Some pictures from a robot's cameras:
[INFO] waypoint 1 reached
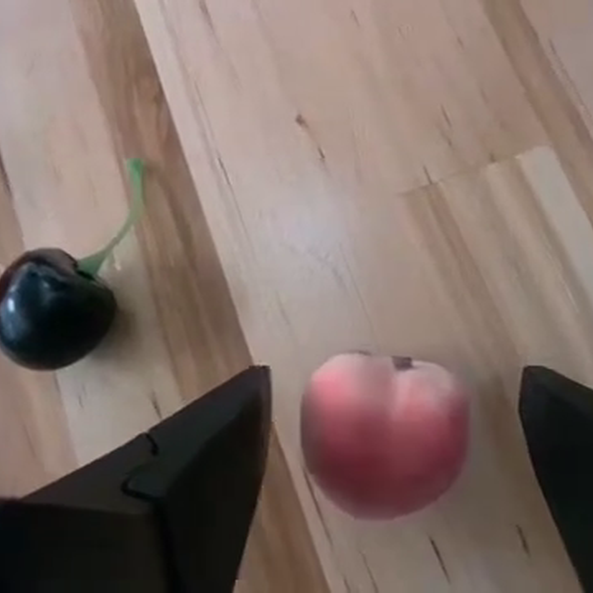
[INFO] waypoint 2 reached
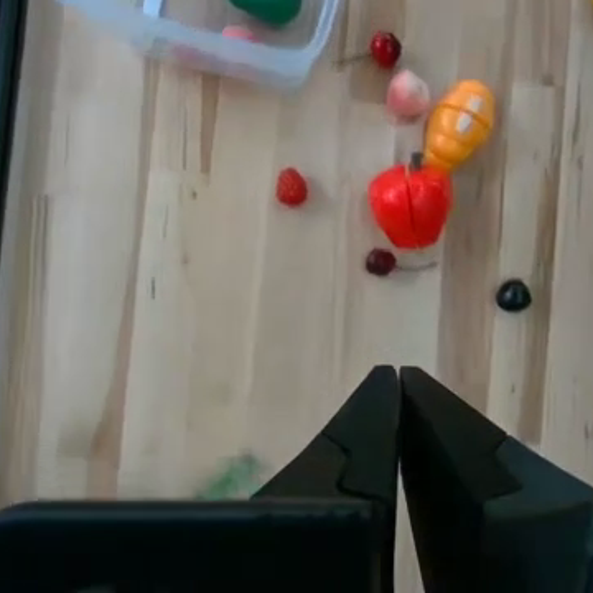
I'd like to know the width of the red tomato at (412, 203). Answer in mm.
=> I'd say 54 millimetres.
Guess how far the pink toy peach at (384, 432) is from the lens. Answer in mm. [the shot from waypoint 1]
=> Estimated at 93 millimetres.
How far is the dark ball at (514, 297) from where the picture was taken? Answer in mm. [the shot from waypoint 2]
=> I'd say 391 millimetres.
